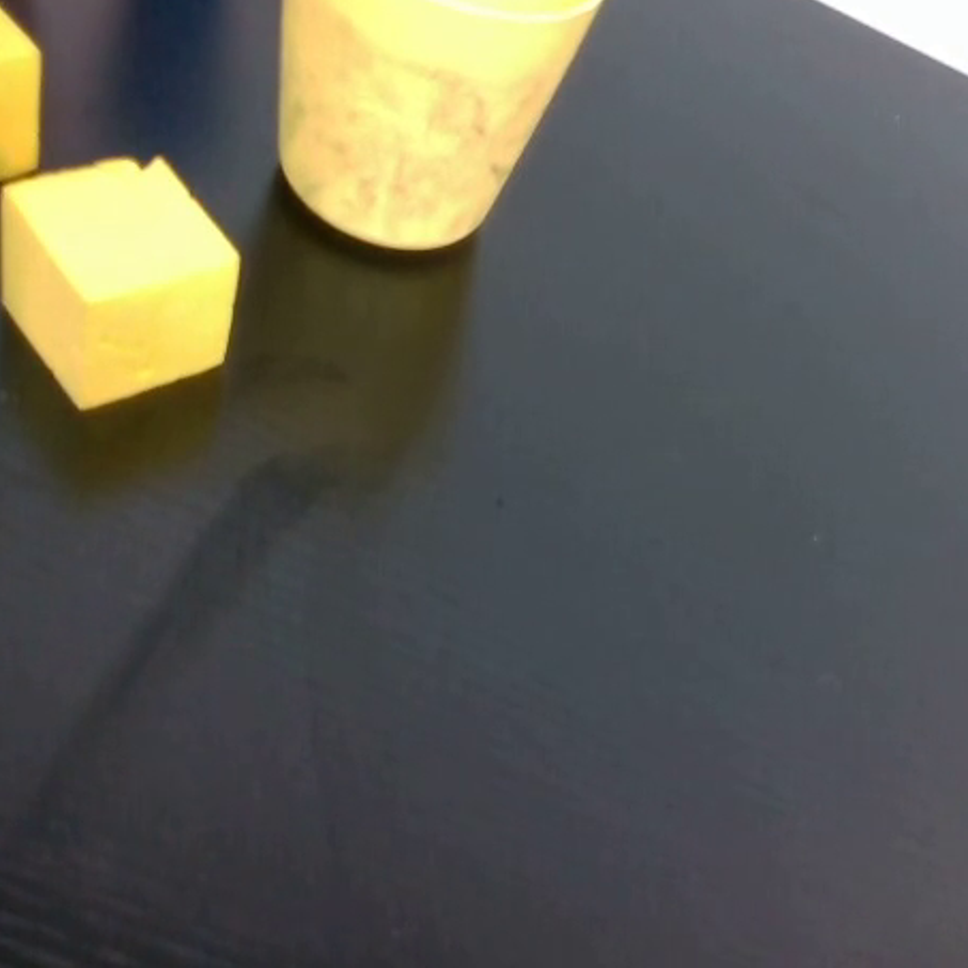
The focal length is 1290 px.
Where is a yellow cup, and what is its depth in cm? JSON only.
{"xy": [432, 92], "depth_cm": 32.5}
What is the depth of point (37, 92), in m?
0.316
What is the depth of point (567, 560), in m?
0.314
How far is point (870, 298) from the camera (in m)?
0.438
